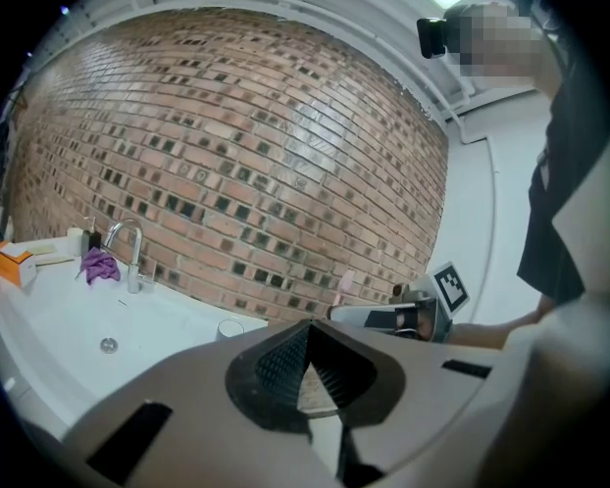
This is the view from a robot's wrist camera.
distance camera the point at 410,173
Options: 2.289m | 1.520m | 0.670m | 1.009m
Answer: 0.670m
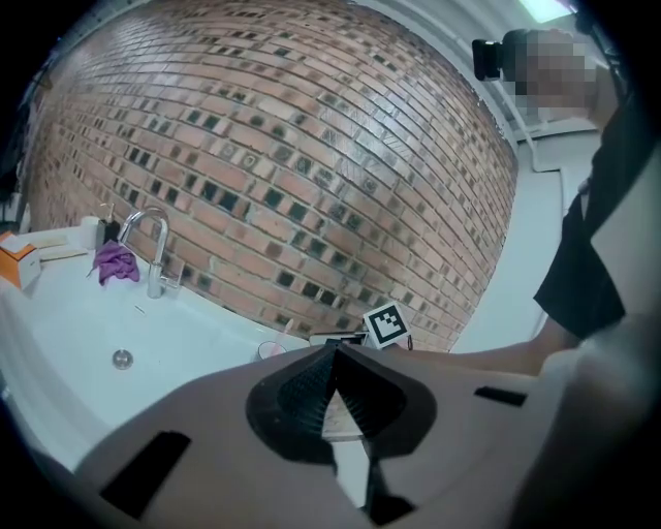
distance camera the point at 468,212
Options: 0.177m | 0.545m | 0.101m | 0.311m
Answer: 0.545m
